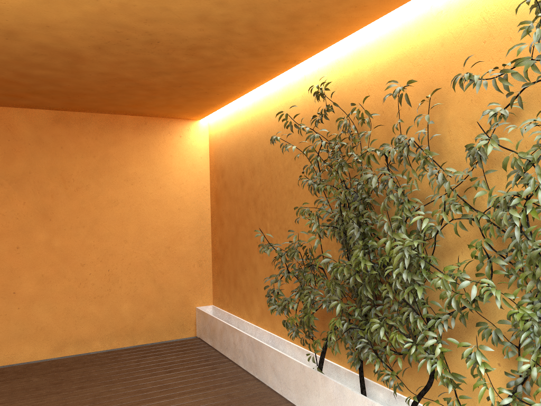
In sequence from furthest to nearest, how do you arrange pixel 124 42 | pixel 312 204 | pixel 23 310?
pixel 23 310, pixel 312 204, pixel 124 42

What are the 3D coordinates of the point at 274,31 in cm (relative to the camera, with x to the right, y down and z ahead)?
(3, -124, 340)

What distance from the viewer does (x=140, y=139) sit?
6.19 m

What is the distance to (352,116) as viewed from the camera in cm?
370

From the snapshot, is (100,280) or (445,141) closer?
(445,141)

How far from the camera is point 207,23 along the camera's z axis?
10.6 ft

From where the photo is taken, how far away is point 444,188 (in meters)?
2.89

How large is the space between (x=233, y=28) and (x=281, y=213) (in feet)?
6.61

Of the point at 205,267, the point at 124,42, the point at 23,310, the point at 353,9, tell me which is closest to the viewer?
the point at 353,9

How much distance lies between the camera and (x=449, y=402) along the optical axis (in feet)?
8.65

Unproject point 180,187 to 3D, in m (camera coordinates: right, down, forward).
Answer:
(-1.24, -0.21, 6.43)

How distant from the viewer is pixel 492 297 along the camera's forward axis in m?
2.60

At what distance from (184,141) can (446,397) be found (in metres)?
4.80

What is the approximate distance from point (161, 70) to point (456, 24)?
8.38ft

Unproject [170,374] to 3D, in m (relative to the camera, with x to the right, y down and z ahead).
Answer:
(-1.05, 1.80, 4.93)

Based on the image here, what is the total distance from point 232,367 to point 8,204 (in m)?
3.21

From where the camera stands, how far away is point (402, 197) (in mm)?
2845

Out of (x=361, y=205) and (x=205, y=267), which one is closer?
(x=361, y=205)

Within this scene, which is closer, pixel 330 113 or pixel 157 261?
pixel 330 113

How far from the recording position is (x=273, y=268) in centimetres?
493

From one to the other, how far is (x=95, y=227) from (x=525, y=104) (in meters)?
5.03

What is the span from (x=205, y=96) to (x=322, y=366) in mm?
3110

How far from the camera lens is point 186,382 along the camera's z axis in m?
4.68
